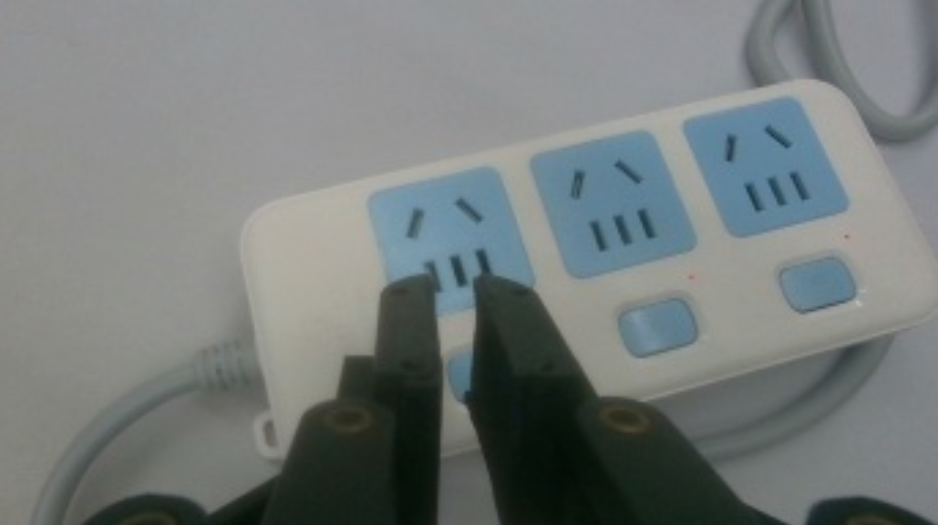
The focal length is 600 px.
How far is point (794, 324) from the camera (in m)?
0.139
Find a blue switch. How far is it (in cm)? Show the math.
Pixel: (819, 285)
Edges: (785, 293), (849, 275)
Size in pixels = sqrt((849 - 785)^2 + (293 - 275)^2) = 66 px
Actual size: about 1.7 cm
Distance from the camera = focal length * actual size / size in pixels = 600 * 1.7 / 66 = 15.5 cm
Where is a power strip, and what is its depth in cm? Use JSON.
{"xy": [701, 225], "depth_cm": 14.6}
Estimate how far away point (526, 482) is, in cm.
7.6
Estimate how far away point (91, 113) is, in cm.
18.6
